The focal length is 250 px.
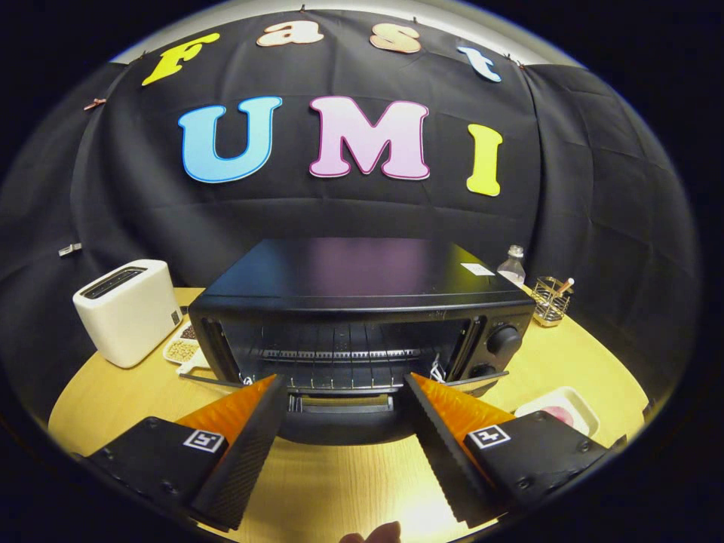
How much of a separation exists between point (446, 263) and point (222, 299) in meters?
0.25

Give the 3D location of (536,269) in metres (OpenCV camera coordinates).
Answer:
(0.783, -0.020, 0.905)

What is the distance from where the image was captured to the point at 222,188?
592 millimetres

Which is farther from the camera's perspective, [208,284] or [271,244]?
[208,284]

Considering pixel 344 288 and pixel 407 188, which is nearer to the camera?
pixel 344 288

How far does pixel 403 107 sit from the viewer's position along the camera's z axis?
23.34 inches

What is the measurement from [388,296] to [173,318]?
458 millimetres

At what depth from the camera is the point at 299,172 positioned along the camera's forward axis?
0.63m

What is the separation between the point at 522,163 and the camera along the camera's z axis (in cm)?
73.9

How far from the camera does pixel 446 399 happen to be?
106 mm

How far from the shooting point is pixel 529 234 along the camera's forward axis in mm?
877

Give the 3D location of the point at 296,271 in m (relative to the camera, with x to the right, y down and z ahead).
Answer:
(-0.069, -0.001, 0.255)

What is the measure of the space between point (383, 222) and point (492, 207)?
1.398ft

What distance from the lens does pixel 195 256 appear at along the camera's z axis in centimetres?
64.5

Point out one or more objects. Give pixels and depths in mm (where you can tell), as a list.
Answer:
- white slot toaster [127, 311]
- black toaster oven [365, 283]: 231 mm
- wire holder [551, 300]
- clear bottle [513, 265]
- wire rack [338, 354]
- white dish [572, 400]

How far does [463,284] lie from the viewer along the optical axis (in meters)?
0.24

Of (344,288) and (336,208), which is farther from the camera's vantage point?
(336,208)

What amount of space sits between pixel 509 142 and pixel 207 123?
1.04m
